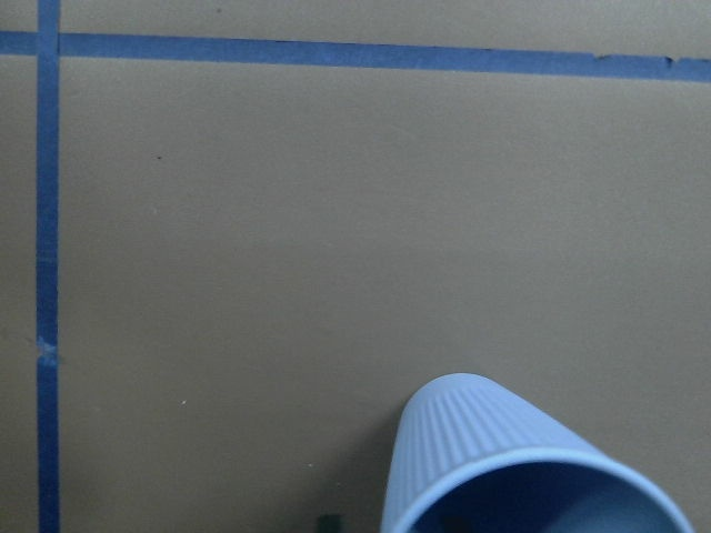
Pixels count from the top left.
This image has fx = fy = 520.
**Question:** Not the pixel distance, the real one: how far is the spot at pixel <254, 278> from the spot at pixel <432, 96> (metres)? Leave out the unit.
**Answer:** 0.111

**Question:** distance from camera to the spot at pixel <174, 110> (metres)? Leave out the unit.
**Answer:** 0.224

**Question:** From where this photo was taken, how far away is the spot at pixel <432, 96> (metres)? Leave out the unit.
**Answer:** 0.222

